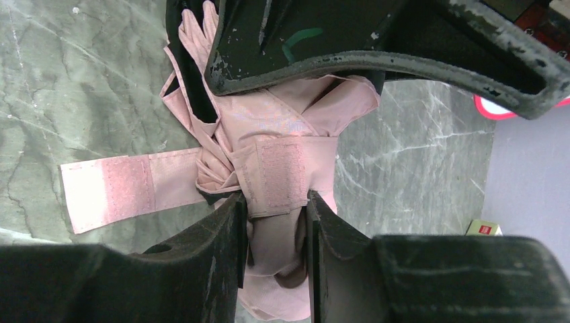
Question: How far is the box near column 481, row 228 laterally from where the fingertips are?
Answer: 269 mm to the right

Question: quick check: the pale pink strap near column 121, row 188 left or right of the tool tip
Answer: Left

Question: If I wanted my jaws lined up with the pink cloth near column 266, row 154, how far would I slide sideways?
Answer: 4 mm to the left

Question: what's the forward distance to the box near column 481, row 228 from the fingertips along the approach axis
Answer: 104 mm

